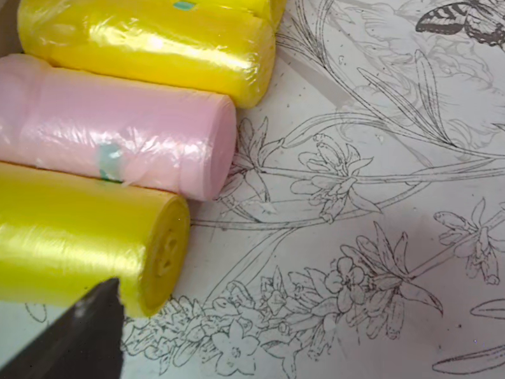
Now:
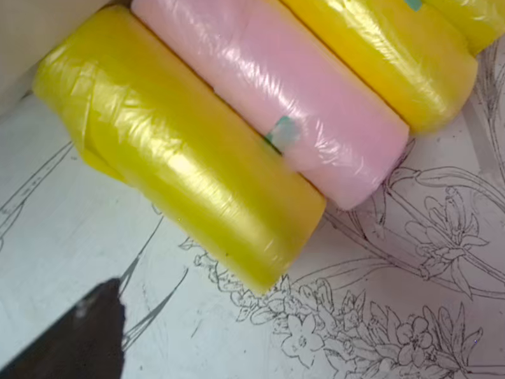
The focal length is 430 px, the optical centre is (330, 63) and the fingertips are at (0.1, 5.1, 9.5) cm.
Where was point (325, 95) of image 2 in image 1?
[131, 108]
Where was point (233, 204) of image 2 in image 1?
[76, 244]
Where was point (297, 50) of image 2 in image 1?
[94, 90]
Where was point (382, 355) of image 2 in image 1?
[321, 315]
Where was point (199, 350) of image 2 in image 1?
out of view
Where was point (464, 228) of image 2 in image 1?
[345, 159]
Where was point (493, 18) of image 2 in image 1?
out of view
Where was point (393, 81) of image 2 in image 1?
[188, 68]
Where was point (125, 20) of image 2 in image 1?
out of view
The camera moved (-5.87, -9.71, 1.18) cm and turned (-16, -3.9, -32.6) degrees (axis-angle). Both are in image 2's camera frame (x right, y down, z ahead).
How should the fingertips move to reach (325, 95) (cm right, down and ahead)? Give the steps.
Match in image 1: (131, 108)
Lens distortion: small
Corrected for the turn = (131, 108) rotated by (16, 3.9, 32.6) degrees = (197, -115)
Parallax in y = -115 - 95 = -210 px
Pixels from centre = -115 - 63 = -178 px
Depth = (focal length * move down - pixels from centre * move ahead) / parallax = (430 * (-9.71) - (-178) * 1.18) / (-210) = (-4175.3 - (-210.04)) / (-210) = -3965.26 / (-210) = 18.9 cm
Right of the camera = (x - centre x) * depth / focal length = (325 - 330) * 18.9 / 430 = -0.2 cm
Down from the camera = (y - centre y) * depth / focal length = (95 - 63) * 18.9 / 430 = 1.4 cm
Offset = (right, down, depth) - fingertips = (-0.2, 1.4, 18.9) - (0.1, 5.1, 9.5) = (-0.3, -3.7, 9.4) cm
Would closing now pinch that exact spot? no
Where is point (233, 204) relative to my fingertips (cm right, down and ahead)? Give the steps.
Match in image 1: (76, 244)
Lens distortion: small
Corrected for the turn = (76, 244) rotated by (16, 3.9, 32.6) degrees = (98, -26)
Parallax in y = -26 - 204 = -230 px
Pixels from centre = -26 - 63 = -89 px
Depth = (focal length * move down - pixels from centre * move ahead) / parallax = (430 * (-9.71) - (-89) * 1.18) / (-230) = (-4175.3 - (-105.02)) / (-230) = -4070.28 / (-230) = 17.7 cm
Right of the camera: about -4.0 cm
Down from the camera: about 5.4 cm
Offset = (right, down, depth) - fingertips = (-4.0, 5.4, 17.7) - (0.1, 5.1, 9.5) = (-4.1, 0.3, 8.2) cm
Would closing now pinch that exact spot? no
